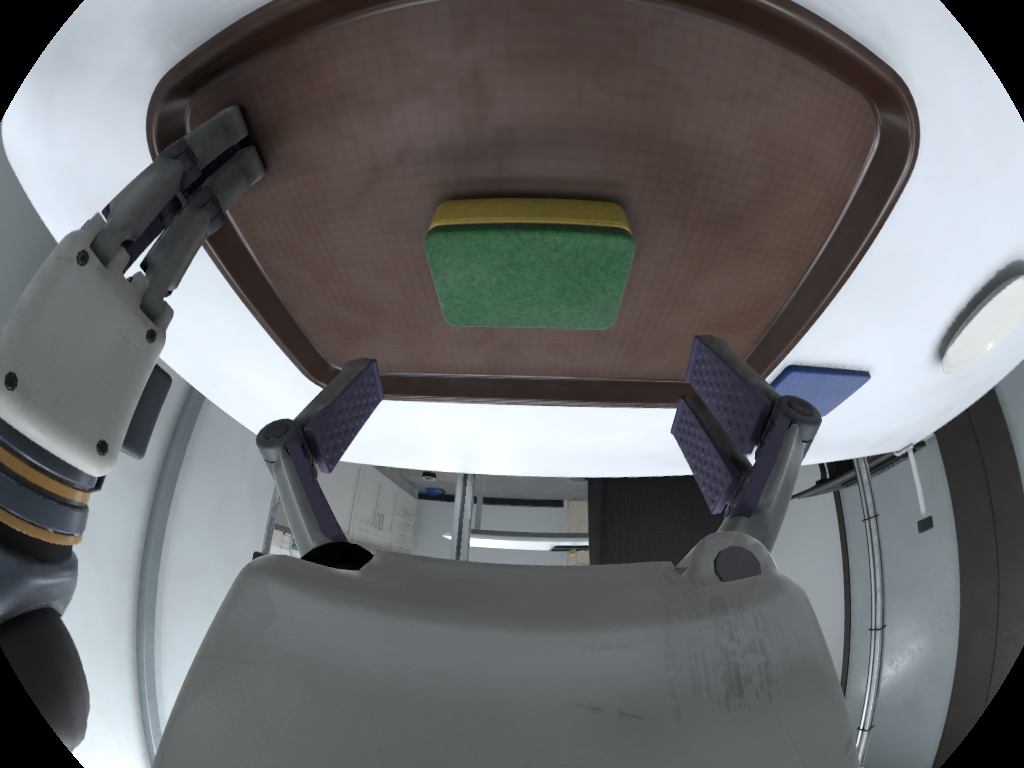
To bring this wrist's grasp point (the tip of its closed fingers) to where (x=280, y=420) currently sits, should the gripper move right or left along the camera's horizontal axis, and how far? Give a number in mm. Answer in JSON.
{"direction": "left", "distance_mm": 78}

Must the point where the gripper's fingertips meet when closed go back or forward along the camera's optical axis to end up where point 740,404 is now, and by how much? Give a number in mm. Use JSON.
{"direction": "back", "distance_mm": 45}

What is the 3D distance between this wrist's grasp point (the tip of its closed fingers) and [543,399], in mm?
163

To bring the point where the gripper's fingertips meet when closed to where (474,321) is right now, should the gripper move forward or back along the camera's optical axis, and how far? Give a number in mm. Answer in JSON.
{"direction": "forward", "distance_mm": 57}

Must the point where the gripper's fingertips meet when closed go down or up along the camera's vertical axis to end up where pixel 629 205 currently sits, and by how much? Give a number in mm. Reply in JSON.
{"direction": "up", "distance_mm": 88}

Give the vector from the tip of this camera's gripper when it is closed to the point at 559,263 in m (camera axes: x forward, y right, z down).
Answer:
(0.019, 0.014, -0.053)

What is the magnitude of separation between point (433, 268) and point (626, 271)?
9.0 cm

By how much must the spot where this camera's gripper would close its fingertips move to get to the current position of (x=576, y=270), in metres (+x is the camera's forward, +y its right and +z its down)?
(0.021, 0.022, -0.051)

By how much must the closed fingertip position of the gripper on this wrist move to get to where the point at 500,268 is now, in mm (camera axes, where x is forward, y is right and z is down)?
(23, -13, -52)

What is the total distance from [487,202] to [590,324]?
0.084 meters

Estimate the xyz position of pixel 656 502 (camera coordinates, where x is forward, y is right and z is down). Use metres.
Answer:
(0.872, 0.403, 0.331)

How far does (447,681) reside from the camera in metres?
0.024

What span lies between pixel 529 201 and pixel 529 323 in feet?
0.215

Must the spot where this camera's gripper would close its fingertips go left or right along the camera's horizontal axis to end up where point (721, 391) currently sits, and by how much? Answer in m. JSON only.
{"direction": "right", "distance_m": 0.059}

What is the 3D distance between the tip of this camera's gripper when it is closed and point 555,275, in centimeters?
5.7

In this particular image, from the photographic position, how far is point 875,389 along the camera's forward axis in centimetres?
27.4

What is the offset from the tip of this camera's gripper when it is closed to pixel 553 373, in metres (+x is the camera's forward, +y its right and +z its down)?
(0.157, 0.027, -0.008)

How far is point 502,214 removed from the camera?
14.2 cm

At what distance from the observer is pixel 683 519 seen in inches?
33.23

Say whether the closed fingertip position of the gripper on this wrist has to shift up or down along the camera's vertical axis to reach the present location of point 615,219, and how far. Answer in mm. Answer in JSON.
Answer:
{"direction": "up", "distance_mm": 73}
